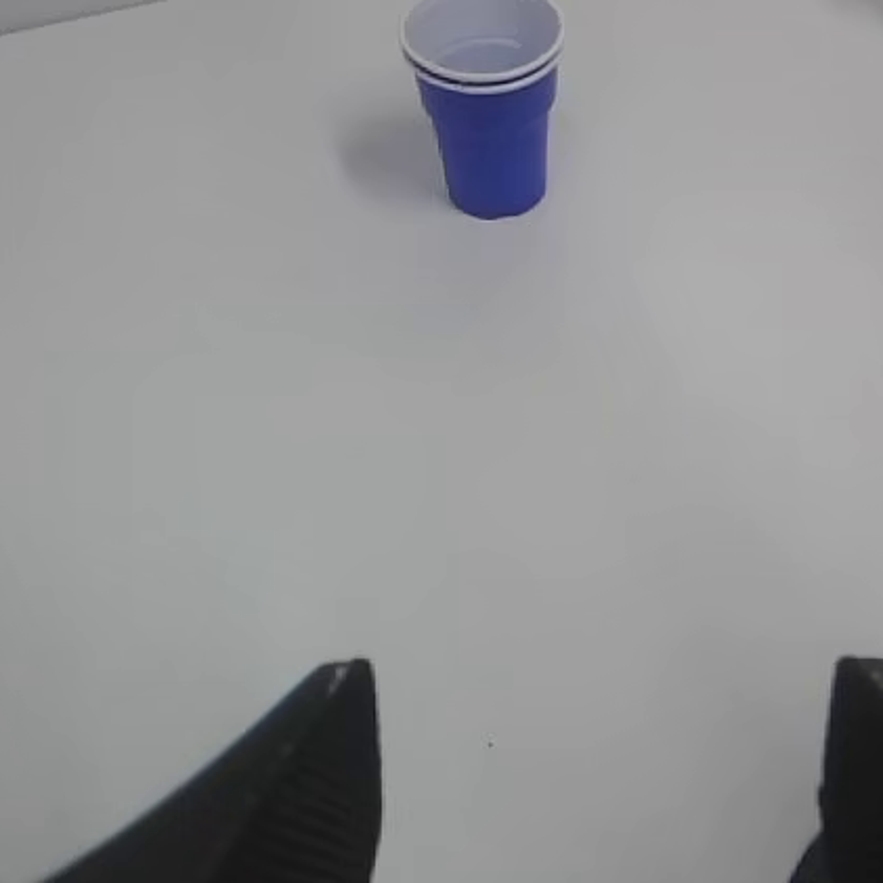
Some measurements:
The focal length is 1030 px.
| wrist-cam vertical offset from the gripper axis to the cup | 54mm up |
| tool tip to the cup along axis | 370mm |
| the cup lateral side vs the fingertips | left |
